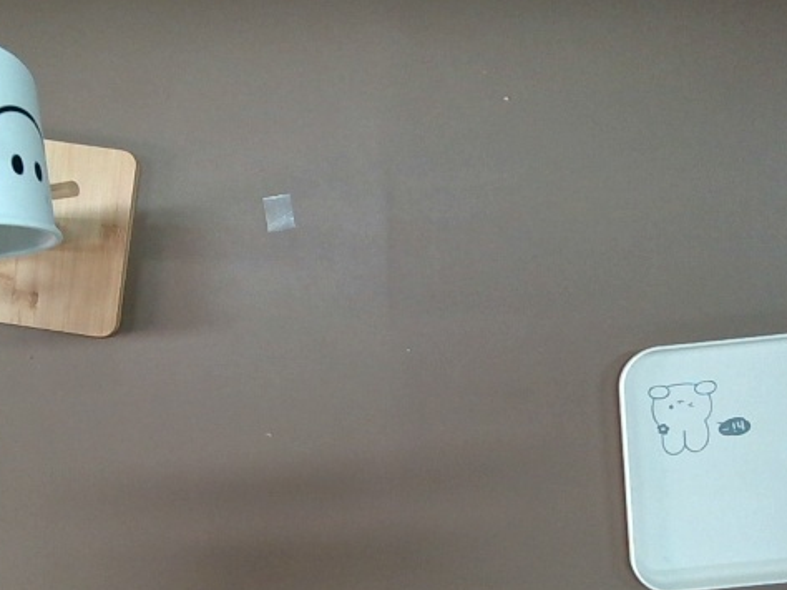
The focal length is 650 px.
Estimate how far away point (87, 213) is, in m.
0.547
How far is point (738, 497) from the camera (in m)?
0.562
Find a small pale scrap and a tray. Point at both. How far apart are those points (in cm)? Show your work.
Small pale scrap: pixel (278, 205), depth ≈ 55.3 cm
Tray: pixel (723, 419), depth ≈ 55.8 cm
Offset in the image plane ≈ 43.1 cm
Depth offset = 55.8 - 55.3 = 0.5 cm
Total distance = sqrt(offset in the image plane^2 + depth offset^2) = sqrt(43.1^2 + 0.5^2) = 43.1 cm
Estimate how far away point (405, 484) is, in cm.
56.5
